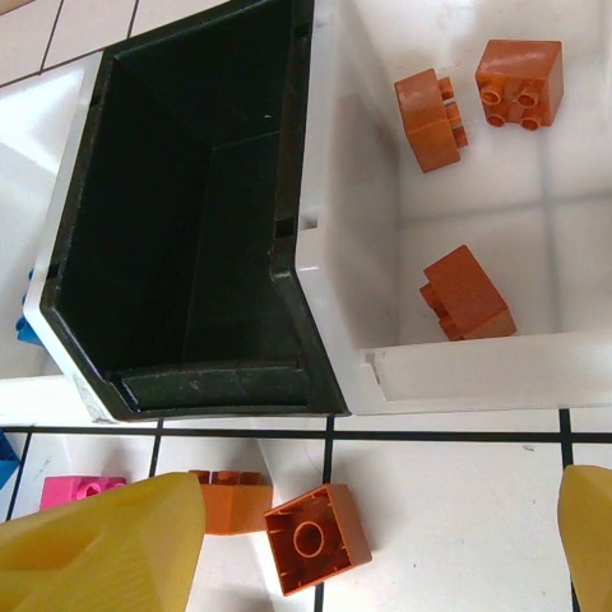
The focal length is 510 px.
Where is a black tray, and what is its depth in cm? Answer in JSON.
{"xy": [176, 191], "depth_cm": 26.6}
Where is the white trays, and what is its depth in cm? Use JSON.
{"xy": [520, 364], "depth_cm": 16.5}
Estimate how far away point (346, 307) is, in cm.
17.4
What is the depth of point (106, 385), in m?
0.222
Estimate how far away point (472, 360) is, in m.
0.169
